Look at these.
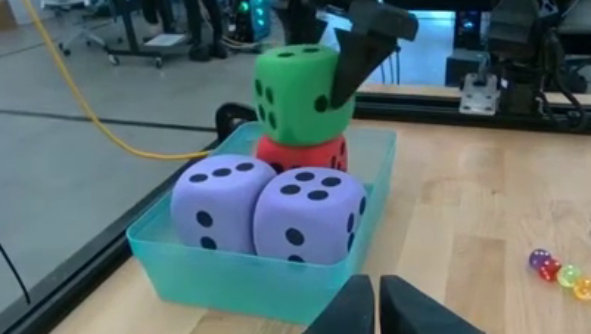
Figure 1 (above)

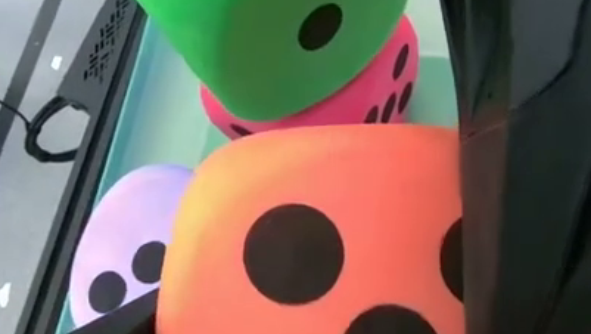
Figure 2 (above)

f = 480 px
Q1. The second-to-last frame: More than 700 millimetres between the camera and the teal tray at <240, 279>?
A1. No.

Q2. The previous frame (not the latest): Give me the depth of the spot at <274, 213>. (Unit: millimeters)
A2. 373 millimetres.

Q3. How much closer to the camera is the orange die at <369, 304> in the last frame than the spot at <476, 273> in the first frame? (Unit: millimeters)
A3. 332 millimetres.

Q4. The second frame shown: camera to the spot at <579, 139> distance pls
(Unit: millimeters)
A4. 48 millimetres.

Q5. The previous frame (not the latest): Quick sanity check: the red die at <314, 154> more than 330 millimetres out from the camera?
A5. Yes.

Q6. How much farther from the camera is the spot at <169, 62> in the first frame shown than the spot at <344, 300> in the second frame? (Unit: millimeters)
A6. 4325 millimetres.

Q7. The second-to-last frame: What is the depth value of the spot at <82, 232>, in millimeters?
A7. 2054 millimetres.

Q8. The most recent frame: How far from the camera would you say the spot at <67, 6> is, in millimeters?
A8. 1683 millimetres.

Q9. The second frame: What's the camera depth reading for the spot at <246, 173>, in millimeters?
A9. 80 millimetres.

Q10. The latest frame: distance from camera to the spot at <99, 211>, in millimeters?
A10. 211 millimetres.

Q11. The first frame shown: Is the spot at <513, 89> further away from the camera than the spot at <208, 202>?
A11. Yes.

